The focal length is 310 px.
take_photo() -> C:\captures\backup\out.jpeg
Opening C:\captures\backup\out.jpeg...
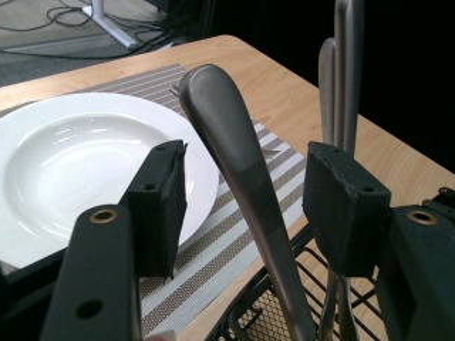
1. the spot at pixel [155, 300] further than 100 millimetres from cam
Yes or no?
yes
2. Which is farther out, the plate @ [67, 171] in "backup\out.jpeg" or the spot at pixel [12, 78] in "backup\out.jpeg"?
the spot at pixel [12, 78] in "backup\out.jpeg"
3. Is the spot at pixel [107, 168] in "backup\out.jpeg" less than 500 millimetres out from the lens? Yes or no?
yes
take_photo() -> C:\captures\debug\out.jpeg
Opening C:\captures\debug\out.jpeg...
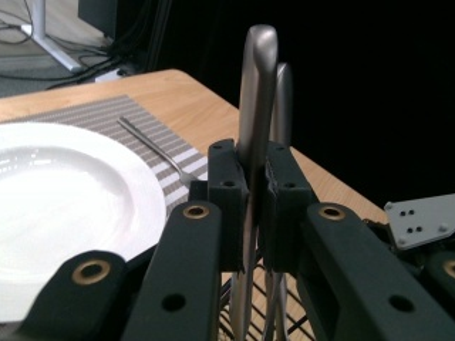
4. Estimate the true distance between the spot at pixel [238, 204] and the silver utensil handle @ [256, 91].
approximately 31 millimetres
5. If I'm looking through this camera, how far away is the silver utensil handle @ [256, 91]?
approximately 84 millimetres
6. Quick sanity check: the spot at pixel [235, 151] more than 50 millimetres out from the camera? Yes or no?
yes
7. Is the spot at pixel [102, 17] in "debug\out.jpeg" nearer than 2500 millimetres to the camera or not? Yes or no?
yes
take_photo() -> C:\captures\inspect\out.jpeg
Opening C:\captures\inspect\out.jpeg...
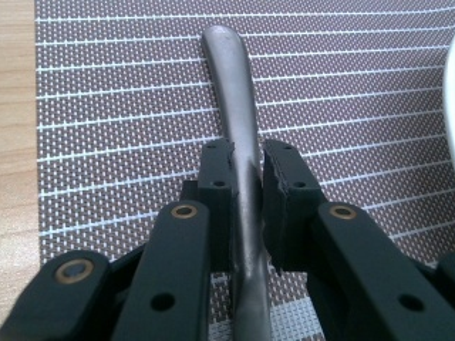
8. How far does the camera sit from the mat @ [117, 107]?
approximately 117 millimetres
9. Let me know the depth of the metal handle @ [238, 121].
approximately 105 millimetres
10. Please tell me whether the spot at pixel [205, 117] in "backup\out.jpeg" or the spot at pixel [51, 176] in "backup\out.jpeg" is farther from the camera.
the spot at pixel [51, 176] in "backup\out.jpeg"
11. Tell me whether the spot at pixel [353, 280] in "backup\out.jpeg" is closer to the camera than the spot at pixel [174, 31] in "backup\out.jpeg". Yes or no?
yes
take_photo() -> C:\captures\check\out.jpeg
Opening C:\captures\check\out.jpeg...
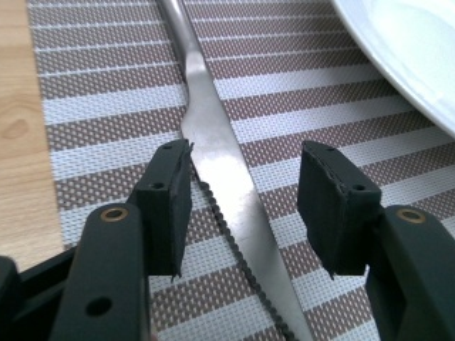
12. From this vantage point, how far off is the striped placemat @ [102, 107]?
approximately 122 millimetres
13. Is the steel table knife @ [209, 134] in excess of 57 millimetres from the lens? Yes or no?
yes
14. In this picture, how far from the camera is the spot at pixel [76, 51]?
approximately 129 millimetres
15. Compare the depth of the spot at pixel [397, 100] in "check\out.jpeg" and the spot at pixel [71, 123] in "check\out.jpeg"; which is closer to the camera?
the spot at pixel [71, 123] in "check\out.jpeg"
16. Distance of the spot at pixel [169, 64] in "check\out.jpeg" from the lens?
approximately 139 millimetres
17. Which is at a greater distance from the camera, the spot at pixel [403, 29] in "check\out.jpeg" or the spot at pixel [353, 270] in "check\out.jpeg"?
the spot at pixel [403, 29] in "check\out.jpeg"
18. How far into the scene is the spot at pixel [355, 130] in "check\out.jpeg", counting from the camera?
approximately 149 millimetres
